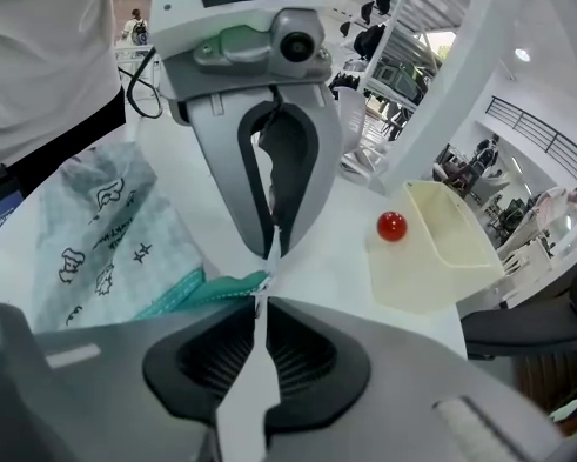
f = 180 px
Prompt: I want the one farther from the camera, the spot at (304, 162) or the spot at (196, 222).
Response: the spot at (196, 222)

Prompt: closest to cam between the spot at (295, 207) and the spot at (222, 231)?
Response: the spot at (295, 207)

Prompt: How far into the scene is the spot at (413, 274), counting from the camera?
Response: about 5.5 inches

